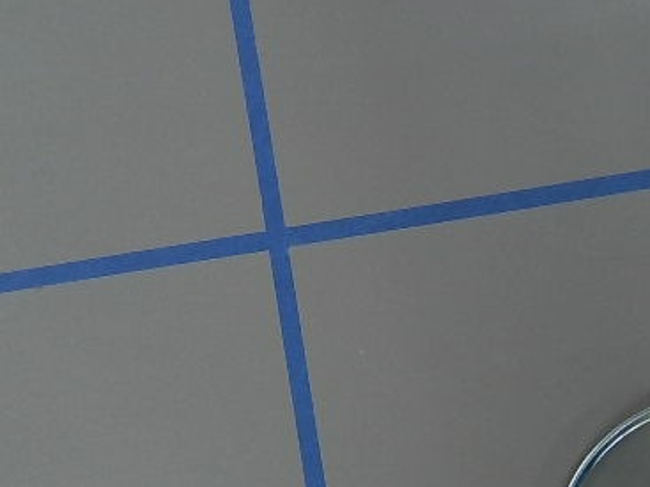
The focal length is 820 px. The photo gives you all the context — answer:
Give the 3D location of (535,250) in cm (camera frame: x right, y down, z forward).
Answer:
(10.9, 0.4, 41.9)

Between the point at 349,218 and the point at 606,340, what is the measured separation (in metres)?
0.146

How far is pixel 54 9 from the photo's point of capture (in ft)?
1.461

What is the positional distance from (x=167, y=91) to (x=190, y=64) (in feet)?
0.060

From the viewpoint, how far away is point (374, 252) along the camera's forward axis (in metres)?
0.424

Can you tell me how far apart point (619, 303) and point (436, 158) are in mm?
120

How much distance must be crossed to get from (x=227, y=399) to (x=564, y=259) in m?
0.187

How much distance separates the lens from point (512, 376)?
1.355 feet

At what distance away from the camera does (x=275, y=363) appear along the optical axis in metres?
0.420

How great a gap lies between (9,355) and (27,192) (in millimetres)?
84

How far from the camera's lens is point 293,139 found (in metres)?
0.432

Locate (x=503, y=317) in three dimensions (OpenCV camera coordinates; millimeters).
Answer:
(92, 38, 416)

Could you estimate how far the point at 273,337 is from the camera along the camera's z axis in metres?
0.421

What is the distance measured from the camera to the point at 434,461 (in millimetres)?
410

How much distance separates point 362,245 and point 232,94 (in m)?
0.103

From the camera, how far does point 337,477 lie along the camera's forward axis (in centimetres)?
41.2

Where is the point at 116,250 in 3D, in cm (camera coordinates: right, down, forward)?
(-10.7, 0.4, 43.0)

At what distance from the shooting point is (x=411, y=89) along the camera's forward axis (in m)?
0.431
